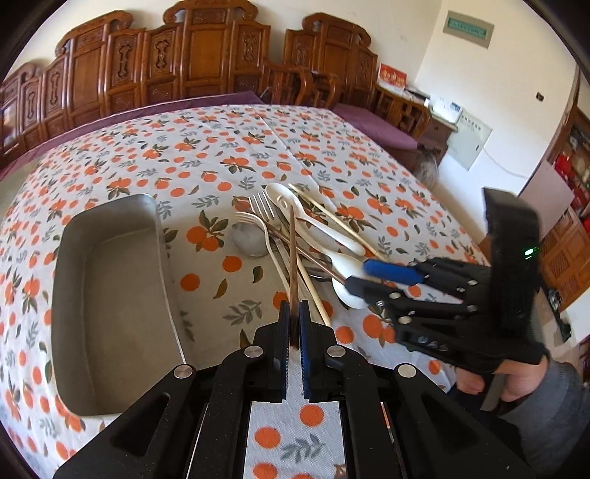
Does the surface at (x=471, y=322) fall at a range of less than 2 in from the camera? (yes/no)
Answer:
No
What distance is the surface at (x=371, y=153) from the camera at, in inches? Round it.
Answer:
It's 20 in away.
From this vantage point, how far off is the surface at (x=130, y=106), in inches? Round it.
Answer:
Roughly 31 in from the viewpoint.
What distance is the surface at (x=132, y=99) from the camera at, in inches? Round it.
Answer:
30 in or so.
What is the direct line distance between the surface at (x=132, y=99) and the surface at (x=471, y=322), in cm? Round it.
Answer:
Around 145 cm, point to point.
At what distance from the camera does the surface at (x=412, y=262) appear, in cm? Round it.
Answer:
Looks like 30 cm.
